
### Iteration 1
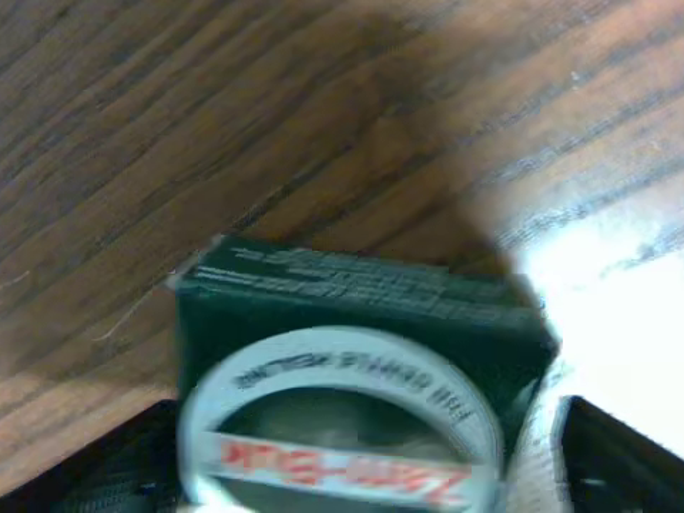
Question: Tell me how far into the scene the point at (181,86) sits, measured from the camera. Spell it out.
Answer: Nine centimetres


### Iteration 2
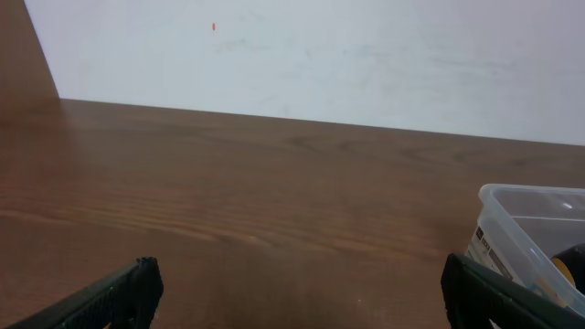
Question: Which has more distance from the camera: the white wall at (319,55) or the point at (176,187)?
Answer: The white wall at (319,55)

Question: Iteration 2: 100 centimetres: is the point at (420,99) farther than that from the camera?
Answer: No

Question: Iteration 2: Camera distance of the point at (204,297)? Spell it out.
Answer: Twenty-seven centimetres

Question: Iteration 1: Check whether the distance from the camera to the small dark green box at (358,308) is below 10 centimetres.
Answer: Yes

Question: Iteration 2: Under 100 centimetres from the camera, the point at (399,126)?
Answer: Yes

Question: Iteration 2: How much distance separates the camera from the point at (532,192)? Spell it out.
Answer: Twenty-seven centimetres

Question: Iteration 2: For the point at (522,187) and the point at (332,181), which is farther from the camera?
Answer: The point at (332,181)

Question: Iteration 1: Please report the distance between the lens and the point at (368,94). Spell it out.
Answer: Nine centimetres

